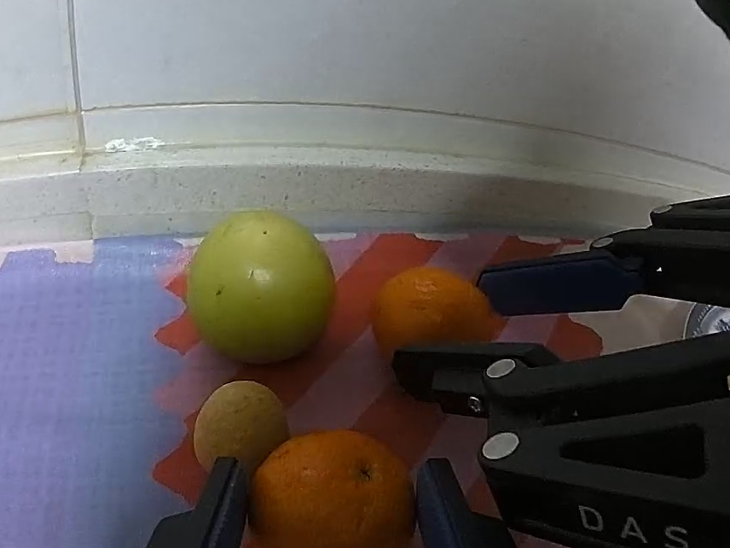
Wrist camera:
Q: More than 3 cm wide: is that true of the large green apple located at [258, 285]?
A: yes
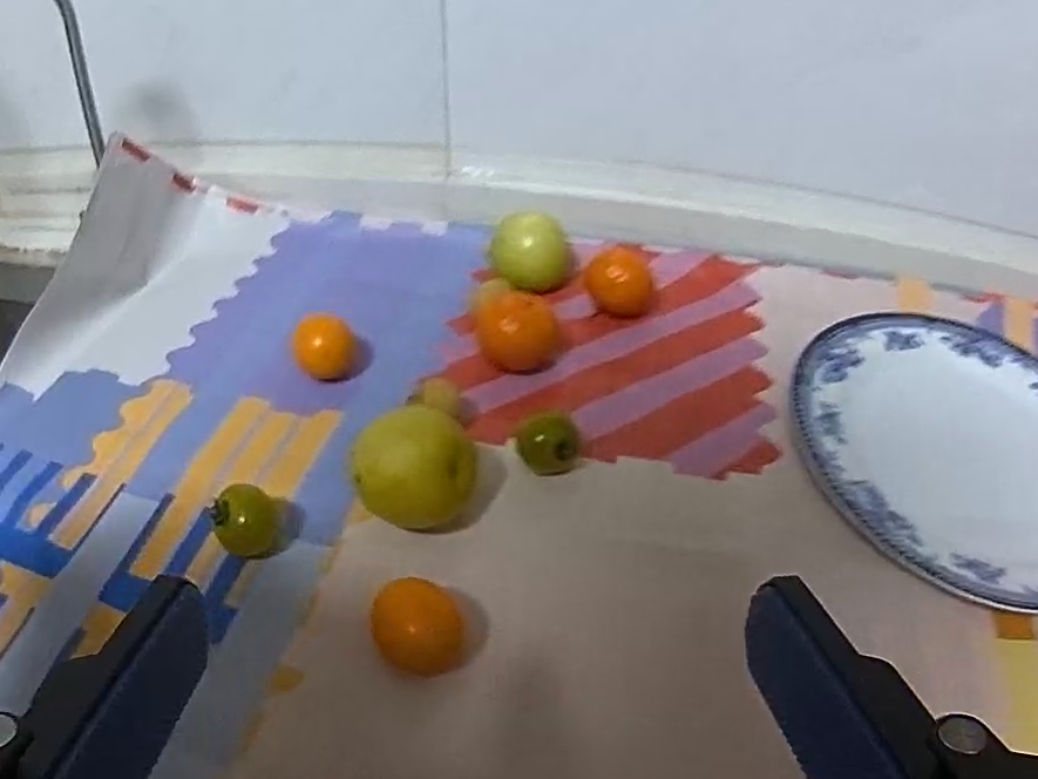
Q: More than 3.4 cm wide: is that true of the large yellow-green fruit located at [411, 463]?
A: yes
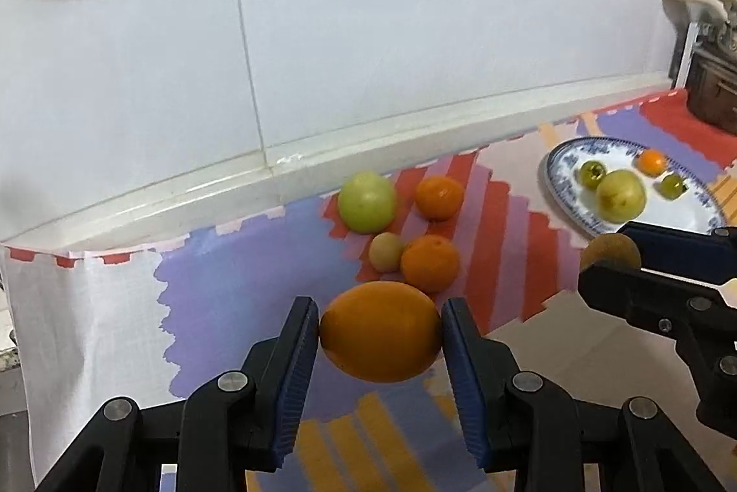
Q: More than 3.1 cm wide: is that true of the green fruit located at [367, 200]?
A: yes
